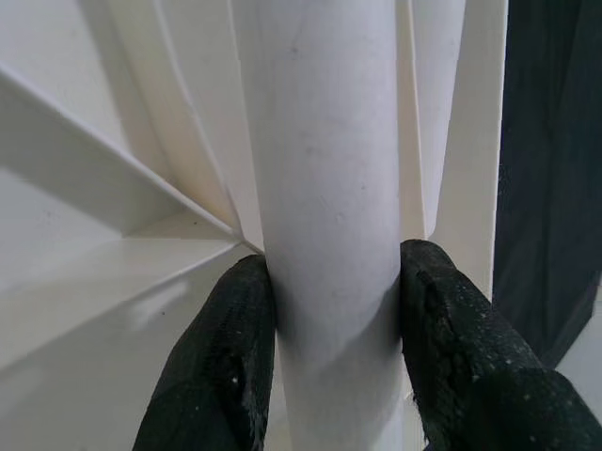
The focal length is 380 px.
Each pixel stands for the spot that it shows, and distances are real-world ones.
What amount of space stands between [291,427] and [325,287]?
4.7 cm

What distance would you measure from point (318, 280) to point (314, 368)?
0.91 inches

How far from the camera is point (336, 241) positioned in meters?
0.078

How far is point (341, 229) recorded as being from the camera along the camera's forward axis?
78 millimetres

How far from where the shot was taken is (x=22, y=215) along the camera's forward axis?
10.2 cm

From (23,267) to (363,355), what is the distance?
0.307 feet

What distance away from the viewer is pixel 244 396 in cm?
6.2

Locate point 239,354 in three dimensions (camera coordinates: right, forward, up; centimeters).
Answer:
(-1.0, 6.5, -2.3)

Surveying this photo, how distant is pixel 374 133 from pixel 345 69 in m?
0.013

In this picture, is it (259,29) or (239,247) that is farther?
(239,247)

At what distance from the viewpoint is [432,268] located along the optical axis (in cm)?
7.9

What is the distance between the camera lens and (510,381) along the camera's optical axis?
5.6 cm

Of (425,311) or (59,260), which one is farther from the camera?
(59,260)

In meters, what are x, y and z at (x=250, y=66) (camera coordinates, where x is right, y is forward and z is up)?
(-0.009, 0.076, 0.031)

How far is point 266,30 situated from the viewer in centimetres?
7.1

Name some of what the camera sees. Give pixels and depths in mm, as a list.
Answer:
- white leg [324, 216]: 77 mm

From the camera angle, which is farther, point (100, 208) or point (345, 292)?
point (100, 208)

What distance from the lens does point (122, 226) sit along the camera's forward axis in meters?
0.117
